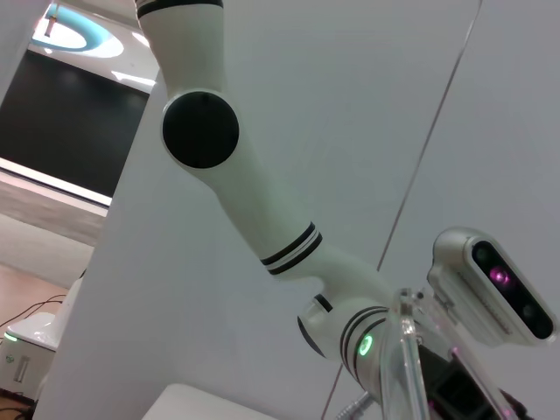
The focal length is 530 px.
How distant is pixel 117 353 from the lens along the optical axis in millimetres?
741

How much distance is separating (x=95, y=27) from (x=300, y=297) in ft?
11.934

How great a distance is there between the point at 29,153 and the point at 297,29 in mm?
3670

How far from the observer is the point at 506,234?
2.409 ft

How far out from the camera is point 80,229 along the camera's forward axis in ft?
12.183

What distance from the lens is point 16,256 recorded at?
3.434 m

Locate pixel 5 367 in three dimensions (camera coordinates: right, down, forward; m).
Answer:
(-0.942, 0.523, 1.797)

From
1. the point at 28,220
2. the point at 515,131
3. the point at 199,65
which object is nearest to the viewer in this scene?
the point at 199,65

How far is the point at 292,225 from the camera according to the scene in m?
0.449

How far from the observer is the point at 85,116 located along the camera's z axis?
3.868m

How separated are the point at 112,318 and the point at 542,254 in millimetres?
599

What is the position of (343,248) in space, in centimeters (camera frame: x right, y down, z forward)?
(8.0, 5.2, 73.9)

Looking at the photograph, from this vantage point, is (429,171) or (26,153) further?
(26,153)

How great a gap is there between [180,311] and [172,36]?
435 millimetres

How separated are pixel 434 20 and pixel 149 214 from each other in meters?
0.477

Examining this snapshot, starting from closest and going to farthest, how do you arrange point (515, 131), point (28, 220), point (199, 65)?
1. point (199, 65)
2. point (515, 131)
3. point (28, 220)

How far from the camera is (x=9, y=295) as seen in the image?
2.930 metres

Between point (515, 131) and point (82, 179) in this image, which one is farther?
point (82, 179)

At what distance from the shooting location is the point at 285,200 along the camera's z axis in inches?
17.69

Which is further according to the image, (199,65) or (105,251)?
(105,251)

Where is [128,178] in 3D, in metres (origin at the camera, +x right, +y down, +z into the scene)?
(-0.219, -0.045, 0.739)

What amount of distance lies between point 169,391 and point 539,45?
0.679 metres

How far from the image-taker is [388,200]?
2.417ft
